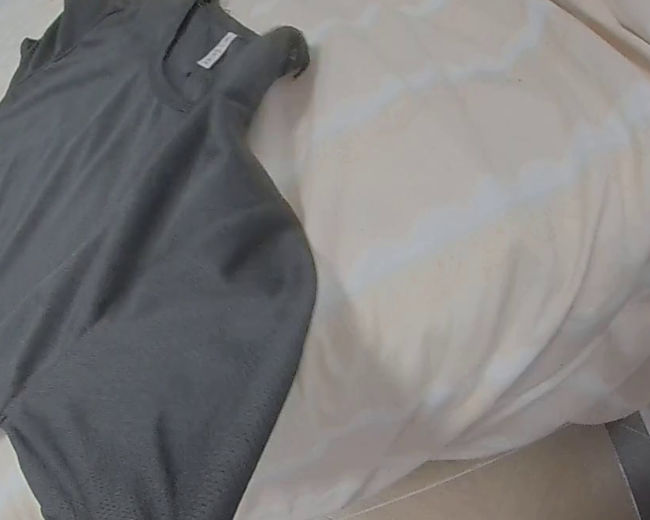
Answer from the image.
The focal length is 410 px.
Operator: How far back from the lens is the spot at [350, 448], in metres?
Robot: 0.207 m
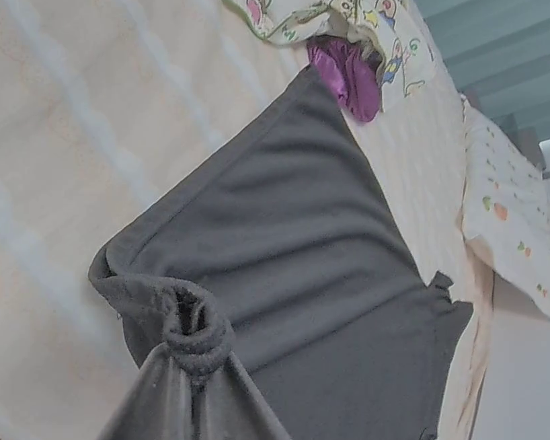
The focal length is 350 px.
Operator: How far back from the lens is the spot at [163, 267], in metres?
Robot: 0.200 m
